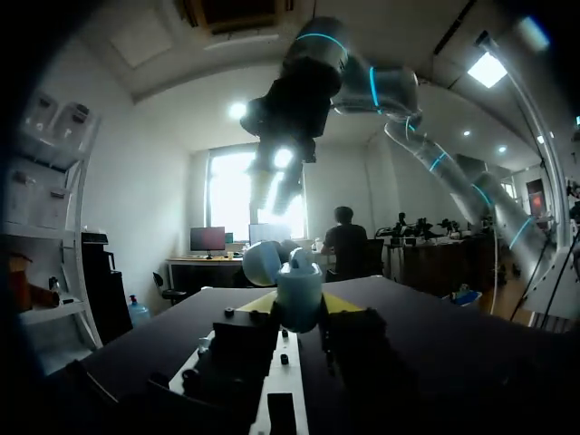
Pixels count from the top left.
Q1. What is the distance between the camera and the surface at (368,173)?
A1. 3.03 m

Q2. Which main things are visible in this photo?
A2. The photo shows a robot arm, a gripper holding a pale object, a dark table, a seated person, computer monitors on a desk, a window and shelves with clear containers.

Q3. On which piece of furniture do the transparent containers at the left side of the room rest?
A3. On a white shelving unit

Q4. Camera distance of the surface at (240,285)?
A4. 1.58 m

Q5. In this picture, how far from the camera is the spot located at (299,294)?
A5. 0.10 m

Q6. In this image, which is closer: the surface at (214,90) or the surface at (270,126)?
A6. The surface at (270,126)

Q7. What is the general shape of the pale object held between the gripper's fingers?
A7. Roughly cylindrical

